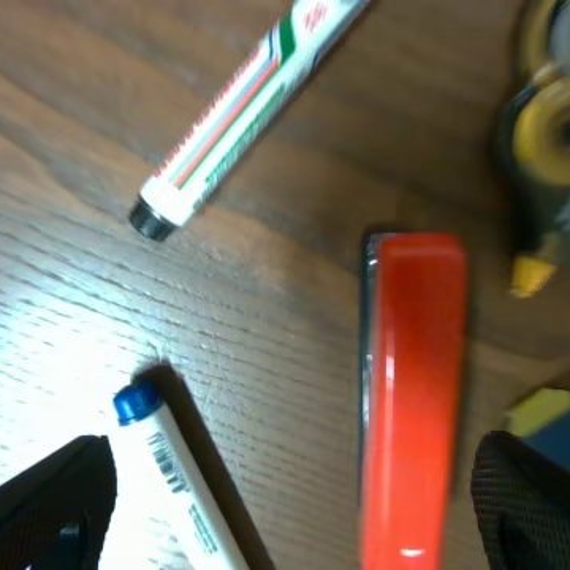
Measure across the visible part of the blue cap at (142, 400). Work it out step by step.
True span ≈ 1.3 cm
Endpoints: (116, 408), (159, 395)
Apparent span = √((159 - 116)² + (408 - 395)²) = 45 px
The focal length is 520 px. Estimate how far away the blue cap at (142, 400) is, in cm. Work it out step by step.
Distance = focal length × true span / apparent span = 520 × 1.3 / 45 = 15.0 cm
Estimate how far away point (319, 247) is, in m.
0.159
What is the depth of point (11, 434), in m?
0.169
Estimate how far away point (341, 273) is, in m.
0.160
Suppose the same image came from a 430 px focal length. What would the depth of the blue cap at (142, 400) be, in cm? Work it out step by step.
Distance = focal length × true span / apparent span = 430 × 1.3 / 45 = 12.4 cm
